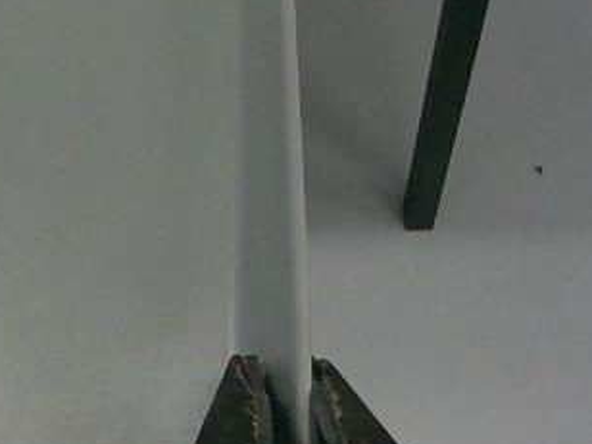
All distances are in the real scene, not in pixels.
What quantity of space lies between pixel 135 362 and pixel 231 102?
46mm

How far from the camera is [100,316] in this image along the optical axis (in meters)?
0.109

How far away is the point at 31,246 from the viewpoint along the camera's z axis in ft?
0.370

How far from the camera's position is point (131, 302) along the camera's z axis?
0.110m

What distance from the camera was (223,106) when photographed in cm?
12.7

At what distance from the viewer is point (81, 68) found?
128 mm

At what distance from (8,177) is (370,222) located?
0.914 meters

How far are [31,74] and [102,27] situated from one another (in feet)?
0.050

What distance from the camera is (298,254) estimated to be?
93mm

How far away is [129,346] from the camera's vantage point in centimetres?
10.7

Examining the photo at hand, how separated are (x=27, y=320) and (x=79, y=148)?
0.030 metres

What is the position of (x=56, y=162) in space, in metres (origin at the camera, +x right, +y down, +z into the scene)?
(-0.039, -0.010, 0.120)

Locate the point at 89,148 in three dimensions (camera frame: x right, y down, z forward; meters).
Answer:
(-0.034, -0.012, 0.122)

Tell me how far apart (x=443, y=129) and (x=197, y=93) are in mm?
800

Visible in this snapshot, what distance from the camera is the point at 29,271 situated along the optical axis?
111 millimetres

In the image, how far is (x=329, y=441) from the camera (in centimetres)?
8.0

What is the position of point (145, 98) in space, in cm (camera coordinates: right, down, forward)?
(-2.5, -2.1, 12.7)
